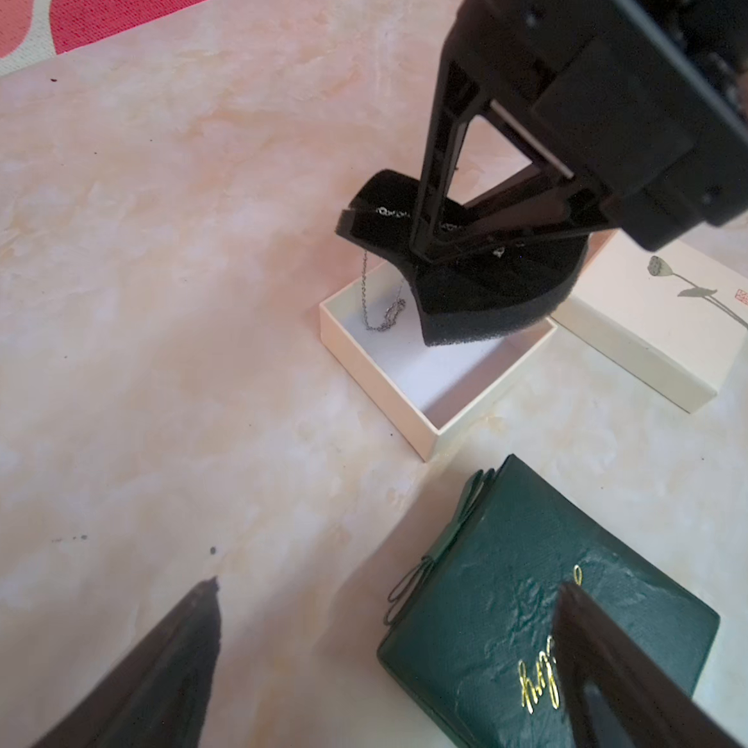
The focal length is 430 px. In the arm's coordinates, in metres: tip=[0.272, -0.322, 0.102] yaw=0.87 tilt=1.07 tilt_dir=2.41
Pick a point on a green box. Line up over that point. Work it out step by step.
Green box: pixel (513, 612)
Going straight down, the gripper lands at: (376, 628)
Error right in the image ≈ 0.045 m
Error up in the image ≈ 0.003 m
Image right, in the arm's axes = (cos(yaw), sin(yaw)) = (cos(0.87), sin(0.87)) = (0.645, 0.764)
Image up, in the arm's axes = (-sin(yaw), cos(yaw)) = (-0.764, 0.645)
Move = error right × image right + error up × image up = 0.045 × (0.645, 0.764) + 0.003 × (-0.764, 0.645) = (0.027, 0.036) m
Target = tip + move = (0.272, -0.322) + (0.027, 0.036) = (0.299, -0.286) m
Distance to move = √(0.027² + 0.036²) = 0.045 m
Lined up before moving (within 0.02 m)? 0.045 ≥ 0.02, so no
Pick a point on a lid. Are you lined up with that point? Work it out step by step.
Lid: pixel (653, 325)
Going straight down, the gripper lands at: (376, 628)
Error right in the image ≈ 0.145 m
Error up in the image ≈ 0.128 m
Image right, in the arm's axes = (cos(yaw), sin(yaw)) = (cos(0.87), sin(0.87)) = (0.645, 0.764)
Image up, in the arm's axes = (-sin(yaw), cos(yaw)) = (-0.764, 0.645)
Move = error right × image right + error up × image up = 0.145 × (0.645, 0.764) + 0.128 × (-0.764, 0.645) = (-0.004, 0.193) m
Target = tip + move = (0.272, -0.322) + (-0.004, 0.193) = (0.268, -0.129) m
Distance to move = √((-0.004)² + 0.193²) = 0.193 m
Lined up (within 0.02 m)? 0.193 ≥ 0.02, so no
